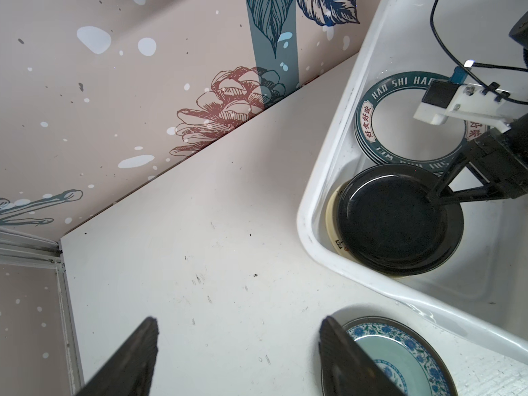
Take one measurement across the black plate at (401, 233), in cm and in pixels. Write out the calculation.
Actual span ≈ 13.2 cm
Edge pixels: (354, 255), (426, 197)
Span in the image = sqrt((426 - 354)^2 + (255 - 197)^2) = 92 px
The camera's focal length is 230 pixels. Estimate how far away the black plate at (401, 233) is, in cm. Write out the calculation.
Distance from the camera = focal length * actual span / span in the image = 230 * 13.2 / 92 = 33.0 cm
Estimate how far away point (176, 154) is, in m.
0.475
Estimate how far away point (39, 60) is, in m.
0.263
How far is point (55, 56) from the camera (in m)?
0.267
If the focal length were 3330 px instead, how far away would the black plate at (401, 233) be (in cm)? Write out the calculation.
Distance from the camera = focal length * actual span / span in the image = 3330 * 13.2 / 92 = 477.8 cm
